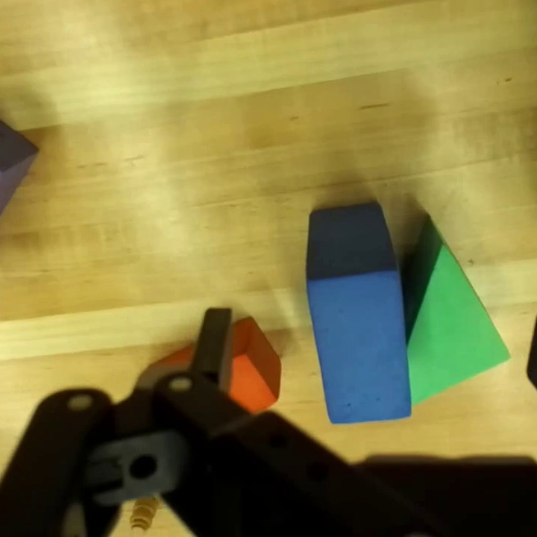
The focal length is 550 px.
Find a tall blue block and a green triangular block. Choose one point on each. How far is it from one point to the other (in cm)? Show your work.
Tall blue block: pixel (356, 304), depth: about 21.7 cm
Green triangular block: pixel (456, 345), depth: about 26.6 cm
Difference in the image plane: about 6.0 cm
Depth difference = 26.6 - 21.7 = 4.9 cm
Total distance = sqrt(difference in the image plane^2 + depth difference^2) = sqrt(6.0^2 + 4.9^2) = 7.7 cm
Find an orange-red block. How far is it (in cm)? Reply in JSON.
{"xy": [256, 366], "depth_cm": 27.9}
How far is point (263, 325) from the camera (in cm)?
31.2
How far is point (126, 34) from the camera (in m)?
0.248
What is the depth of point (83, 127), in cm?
26.8
